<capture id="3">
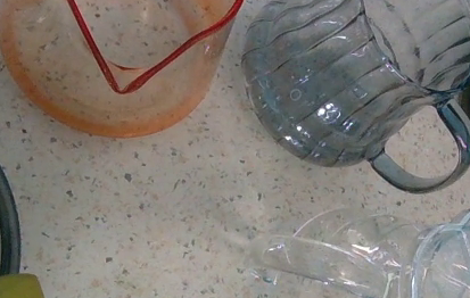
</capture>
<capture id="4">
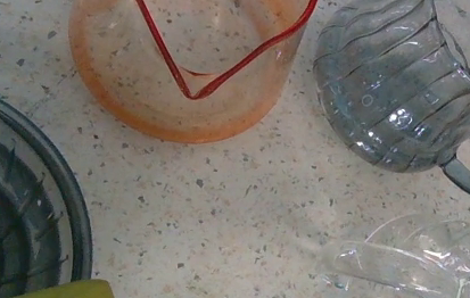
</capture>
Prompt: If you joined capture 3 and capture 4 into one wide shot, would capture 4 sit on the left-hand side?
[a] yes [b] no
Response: a

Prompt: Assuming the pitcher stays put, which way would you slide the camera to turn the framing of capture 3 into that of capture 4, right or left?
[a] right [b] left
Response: b

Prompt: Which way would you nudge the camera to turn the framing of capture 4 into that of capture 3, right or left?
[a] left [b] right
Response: b

